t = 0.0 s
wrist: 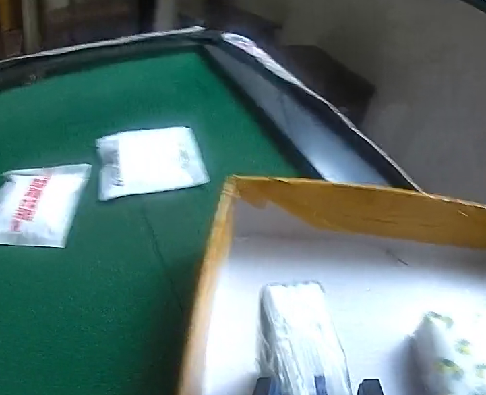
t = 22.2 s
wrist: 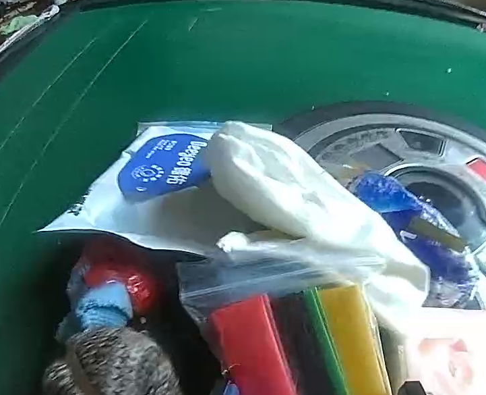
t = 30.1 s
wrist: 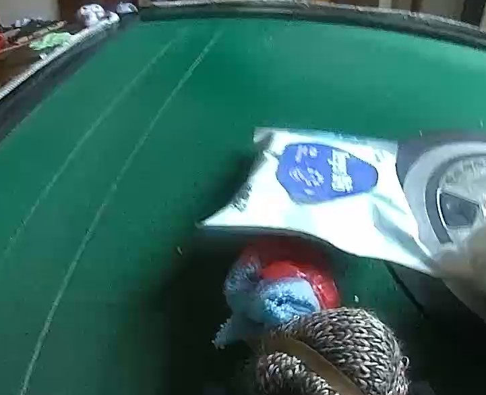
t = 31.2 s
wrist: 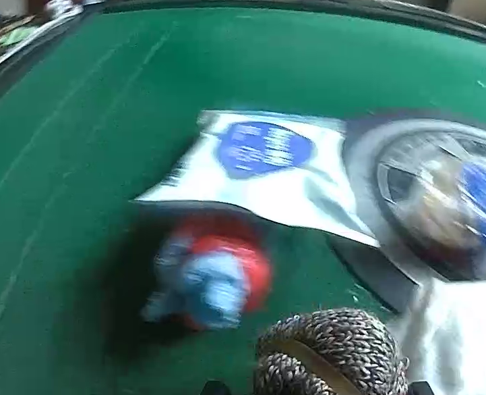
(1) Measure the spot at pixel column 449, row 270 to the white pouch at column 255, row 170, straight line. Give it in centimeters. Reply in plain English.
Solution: roughly 10.0 cm
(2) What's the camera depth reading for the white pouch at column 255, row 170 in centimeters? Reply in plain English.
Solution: Estimated at 17.6 cm.
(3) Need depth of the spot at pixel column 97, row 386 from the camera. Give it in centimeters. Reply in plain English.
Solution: Around 14.0 cm.
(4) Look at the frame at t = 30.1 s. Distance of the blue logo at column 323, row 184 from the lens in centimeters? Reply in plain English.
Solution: It's 17.7 cm away.
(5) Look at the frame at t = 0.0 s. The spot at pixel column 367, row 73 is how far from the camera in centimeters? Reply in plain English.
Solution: 123.9 cm.
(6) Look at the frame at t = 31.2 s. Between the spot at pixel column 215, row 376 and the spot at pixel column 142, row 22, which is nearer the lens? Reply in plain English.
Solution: The spot at pixel column 215, row 376 is the nearer one.
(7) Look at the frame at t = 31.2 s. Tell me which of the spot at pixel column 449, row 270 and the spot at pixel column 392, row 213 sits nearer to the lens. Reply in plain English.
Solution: The nearer one is the spot at pixel column 449, row 270.
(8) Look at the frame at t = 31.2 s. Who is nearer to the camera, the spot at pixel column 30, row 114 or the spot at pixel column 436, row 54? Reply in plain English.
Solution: The spot at pixel column 30, row 114 is the nearer one.
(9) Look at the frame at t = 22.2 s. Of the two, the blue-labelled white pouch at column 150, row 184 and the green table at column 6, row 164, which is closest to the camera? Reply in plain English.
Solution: The blue-labelled white pouch, by the look of it.
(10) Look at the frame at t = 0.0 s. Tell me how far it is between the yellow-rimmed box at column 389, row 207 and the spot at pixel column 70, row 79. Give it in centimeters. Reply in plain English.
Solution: They're about 37.6 cm apart.
